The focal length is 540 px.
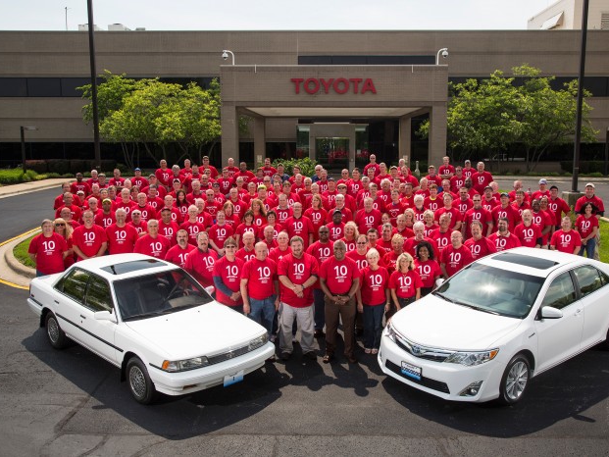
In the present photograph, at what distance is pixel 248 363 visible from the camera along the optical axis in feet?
21.4

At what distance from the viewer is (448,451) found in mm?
5369

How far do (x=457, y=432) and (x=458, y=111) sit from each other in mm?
34369

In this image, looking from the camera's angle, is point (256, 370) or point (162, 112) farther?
point (162, 112)

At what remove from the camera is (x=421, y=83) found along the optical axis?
21.3 meters

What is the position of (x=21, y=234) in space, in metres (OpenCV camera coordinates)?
(-8.71, 0.20, 16.75)

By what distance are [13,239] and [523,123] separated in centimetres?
3154

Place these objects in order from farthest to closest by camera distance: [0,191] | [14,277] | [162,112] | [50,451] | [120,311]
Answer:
1. [162,112]
2. [0,191]
3. [14,277]
4. [120,311]
5. [50,451]

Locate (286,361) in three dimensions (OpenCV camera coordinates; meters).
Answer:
(-0.25, 1.92, 7.80)

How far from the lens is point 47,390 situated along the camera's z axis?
676 cm

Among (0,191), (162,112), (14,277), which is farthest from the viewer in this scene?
(162,112)

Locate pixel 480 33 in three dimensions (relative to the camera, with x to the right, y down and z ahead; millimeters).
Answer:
(13347, -14796, 40665)

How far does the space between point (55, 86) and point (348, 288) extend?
41.4 m

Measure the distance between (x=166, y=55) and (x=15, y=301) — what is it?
34.3 meters

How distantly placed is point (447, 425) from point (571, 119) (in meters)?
36.4

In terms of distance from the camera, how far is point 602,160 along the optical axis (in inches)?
1618

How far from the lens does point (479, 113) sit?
36506mm

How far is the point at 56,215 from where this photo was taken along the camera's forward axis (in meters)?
12.5

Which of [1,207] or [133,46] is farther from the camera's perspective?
[133,46]

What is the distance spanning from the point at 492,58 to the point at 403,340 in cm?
3941

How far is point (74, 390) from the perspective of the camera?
6757 mm

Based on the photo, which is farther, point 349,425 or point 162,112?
point 162,112

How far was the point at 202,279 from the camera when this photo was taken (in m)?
8.77
